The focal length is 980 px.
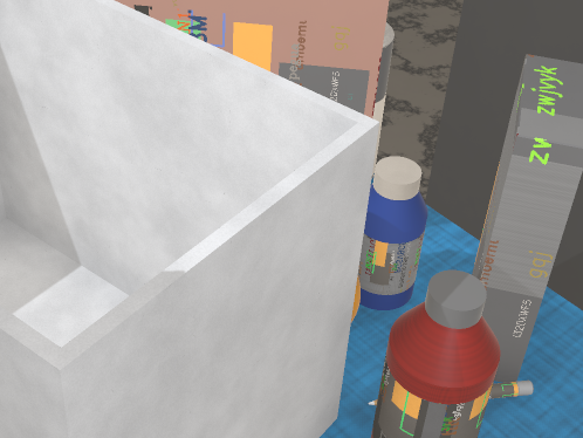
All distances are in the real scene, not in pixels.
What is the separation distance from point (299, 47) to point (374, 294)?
17.4cm

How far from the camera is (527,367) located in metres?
0.64

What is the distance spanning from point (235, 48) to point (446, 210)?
626mm

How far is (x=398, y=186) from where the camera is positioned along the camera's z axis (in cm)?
61.6

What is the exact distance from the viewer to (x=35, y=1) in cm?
56.7

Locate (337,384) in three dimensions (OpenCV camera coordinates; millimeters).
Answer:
(27, 97, 575)

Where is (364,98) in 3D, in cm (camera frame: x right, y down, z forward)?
(4.9, -8.0, 65.0)

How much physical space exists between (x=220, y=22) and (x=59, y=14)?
108mm

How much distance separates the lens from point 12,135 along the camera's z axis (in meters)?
0.66

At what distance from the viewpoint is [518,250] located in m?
0.56

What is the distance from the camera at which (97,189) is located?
0.62 metres

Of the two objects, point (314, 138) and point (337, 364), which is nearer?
point (314, 138)

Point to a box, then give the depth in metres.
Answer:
(532,200), 0.537 metres

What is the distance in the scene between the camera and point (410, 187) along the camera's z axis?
2.031ft

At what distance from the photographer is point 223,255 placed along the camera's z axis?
1.285ft

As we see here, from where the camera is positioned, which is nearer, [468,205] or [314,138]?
[314,138]

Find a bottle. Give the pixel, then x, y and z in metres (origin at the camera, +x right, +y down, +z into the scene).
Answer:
[436,384], at (0.075, 0.085, 0.504)

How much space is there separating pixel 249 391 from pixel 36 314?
23.0 cm
